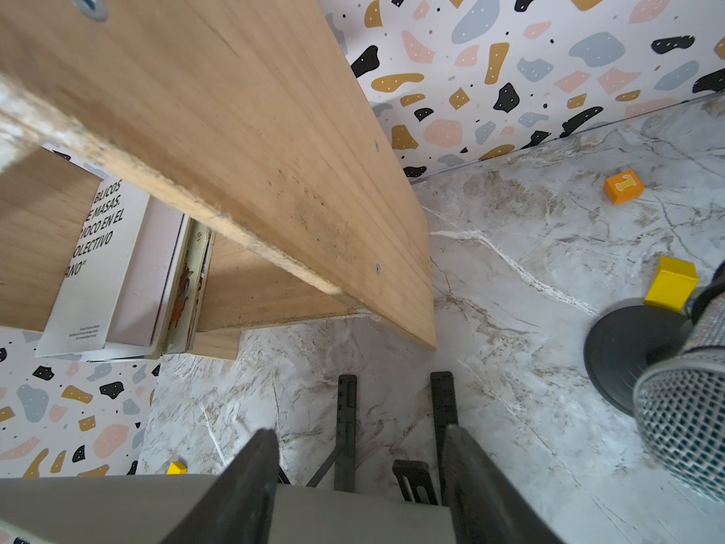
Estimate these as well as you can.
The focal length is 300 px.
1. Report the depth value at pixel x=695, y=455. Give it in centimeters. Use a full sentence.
The distance between the lens and pixel x=695, y=455 is 11.3 centimeters.
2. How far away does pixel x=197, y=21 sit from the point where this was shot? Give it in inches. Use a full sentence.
The estimated depth of pixel x=197, y=21 from the camera is 4.9 inches.
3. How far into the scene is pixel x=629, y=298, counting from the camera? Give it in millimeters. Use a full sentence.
Pixel x=629, y=298 lies at roughly 348 millimeters from the camera.
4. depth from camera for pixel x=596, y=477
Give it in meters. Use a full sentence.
Measured from the camera, pixel x=596, y=477 is 0.315 meters away.
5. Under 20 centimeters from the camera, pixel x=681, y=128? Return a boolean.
False
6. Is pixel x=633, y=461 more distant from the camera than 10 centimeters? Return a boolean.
True
